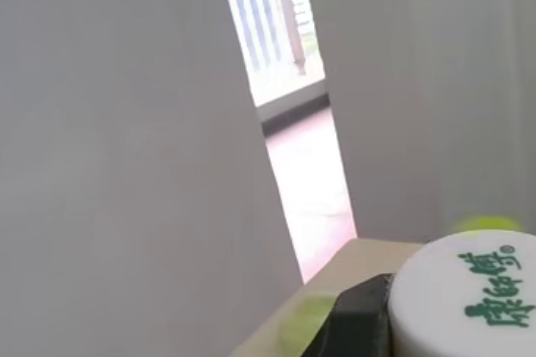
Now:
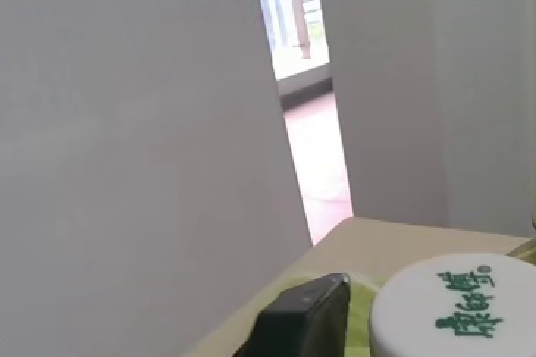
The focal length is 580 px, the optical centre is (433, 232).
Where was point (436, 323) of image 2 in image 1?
moved
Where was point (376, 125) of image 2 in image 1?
[374, 151]
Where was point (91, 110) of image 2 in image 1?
[129, 159]
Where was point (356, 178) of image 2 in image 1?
[357, 198]
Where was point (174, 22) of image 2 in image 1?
[192, 75]
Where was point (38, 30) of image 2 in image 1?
[85, 96]
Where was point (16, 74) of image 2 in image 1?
[69, 135]
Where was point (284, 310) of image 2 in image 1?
on the gripper
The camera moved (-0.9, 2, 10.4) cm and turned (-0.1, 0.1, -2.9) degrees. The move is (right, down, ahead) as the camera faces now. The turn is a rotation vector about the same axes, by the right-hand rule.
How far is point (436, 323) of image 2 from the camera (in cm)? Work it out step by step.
Match in image 1: it moved, so can't triangulate
Depth ≈ 8.0 cm
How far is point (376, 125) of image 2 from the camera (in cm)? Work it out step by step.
Match in image 1: (374, 151)
Lens distortion: small
Without the rotation = (374, 151) rotated by (0.1, -0.1, 2.9) degrees = (377, 147)
Parallax in y = 147 - 125 = 22 px
Pixels from centre = 147 - 232 = -85 px
Depth = (focal length · move down - pixels from centre · move ahead) / parallax = (580 · 2 - (-85) · 10.4) / 22 = (1160 - (-884)) / 22 = 2044 / 22 = 92.9 cm
